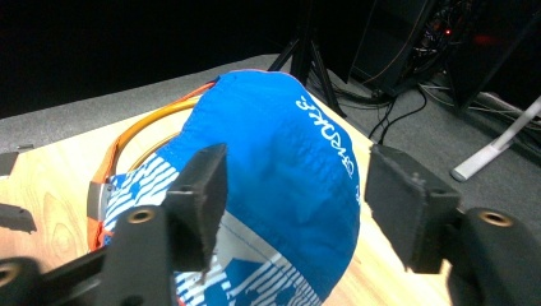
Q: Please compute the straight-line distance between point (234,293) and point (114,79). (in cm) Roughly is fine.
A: 140
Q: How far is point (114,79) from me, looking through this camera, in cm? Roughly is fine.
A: 126
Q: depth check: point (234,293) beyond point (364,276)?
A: No
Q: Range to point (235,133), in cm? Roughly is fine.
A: 12
